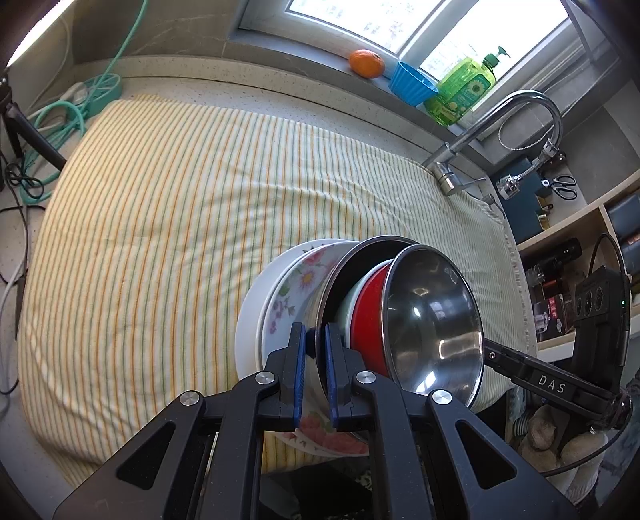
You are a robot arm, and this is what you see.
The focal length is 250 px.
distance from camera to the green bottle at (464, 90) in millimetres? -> 380 mm
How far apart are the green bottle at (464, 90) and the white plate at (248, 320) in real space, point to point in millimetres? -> 630 mm
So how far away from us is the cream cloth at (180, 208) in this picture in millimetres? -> 206 mm
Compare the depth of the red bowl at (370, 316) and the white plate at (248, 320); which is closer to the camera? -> The red bowl
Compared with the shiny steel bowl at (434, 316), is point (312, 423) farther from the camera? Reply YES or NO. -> NO
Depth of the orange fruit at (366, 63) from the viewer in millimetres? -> 353 mm
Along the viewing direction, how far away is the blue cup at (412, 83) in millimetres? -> 377 mm
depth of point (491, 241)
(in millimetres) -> 460 mm
